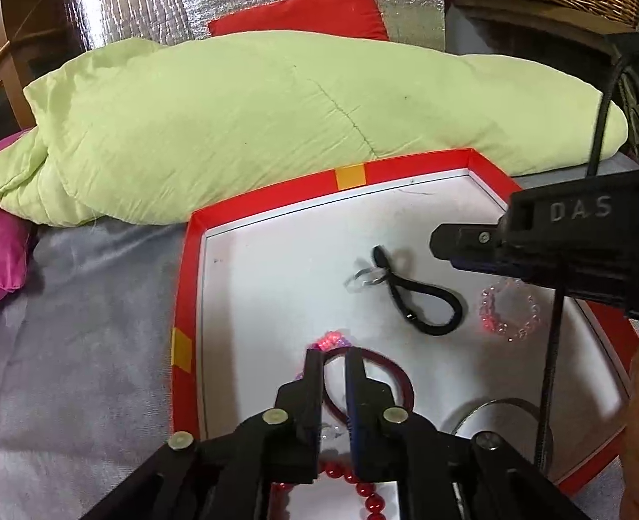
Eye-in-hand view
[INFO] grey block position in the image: can't see any grey block
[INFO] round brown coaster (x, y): no round brown coaster in this image
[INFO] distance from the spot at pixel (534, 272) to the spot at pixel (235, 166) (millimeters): 220
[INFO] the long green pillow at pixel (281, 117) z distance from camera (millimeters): 220
